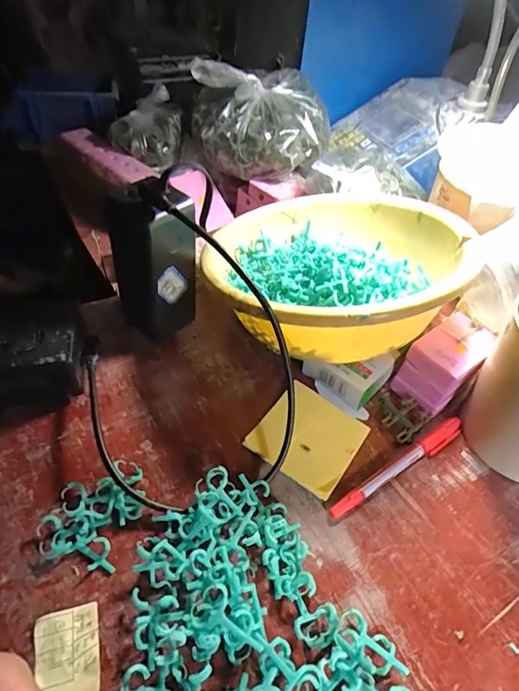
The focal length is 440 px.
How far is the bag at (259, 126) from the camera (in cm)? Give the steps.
Edges: (191, 120), (328, 120)
Physical size parallel to the image plane ≈ 16.0 cm
Size in pixels = 328 − 191 = 137 px
Depth = focal length × physical size ÷ size in pixels = 440 × 16.0 ÷ 137 = 51.4 cm
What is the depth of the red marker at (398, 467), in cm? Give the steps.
Edges: (331, 518), (460, 422)
Physical size parallel to the image plane ≈ 12.2 cm
Size in pixels = √((460 − 331)² + (518 − 422)²) = 161 px
Depth = focal length × physical size ÷ size in pixels = 440 × 12.2 ÷ 161 = 33.3 cm
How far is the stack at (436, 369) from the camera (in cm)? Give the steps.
Edges: (466, 315), (399, 395)
Physical size parallel to the image plane ≈ 8.9 cm
Size in pixels = √((466 − 399)² + (395 − 315)²) = 104 px
Depth = focal length × physical size ÷ size in pixels = 440 × 8.9 ÷ 104 = 37.7 cm
